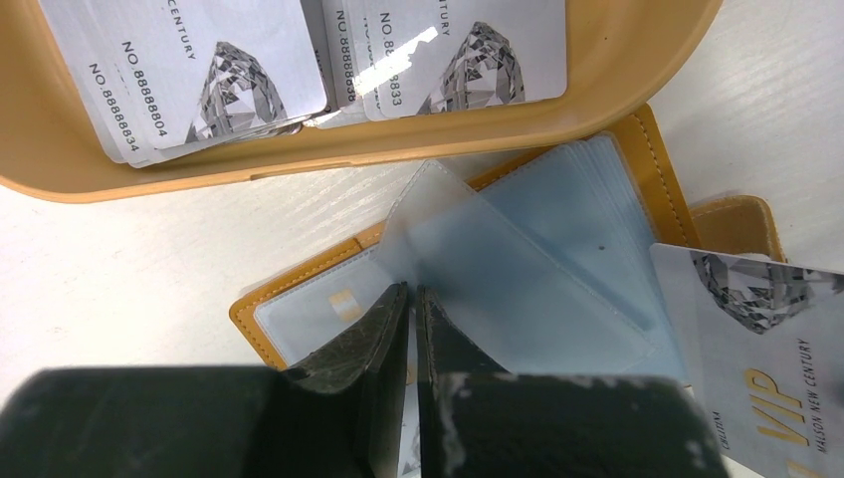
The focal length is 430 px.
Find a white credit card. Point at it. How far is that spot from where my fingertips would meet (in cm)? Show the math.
Where the fingertips would meet: at (414, 292), depth ≈ 14.9 cm
White credit card: at (476, 52), depth ≈ 12.2 cm
Forward = object depth - fingertip depth = 12.2 - 14.9 = -2.7 cm
Right of the fingertips ≈ 1.8 cm
Down from the fingertips ≈ -7.1 cm
Straight-line distance = √(forward² + right² + down²) = √((-2.7)² + 1.8² + (-7.1)²) = 7.8 cm
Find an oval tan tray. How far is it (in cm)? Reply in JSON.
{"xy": [634, 37], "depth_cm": 11.5}
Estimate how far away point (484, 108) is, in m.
0.128
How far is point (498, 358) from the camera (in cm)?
15.4
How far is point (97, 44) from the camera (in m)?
0.117
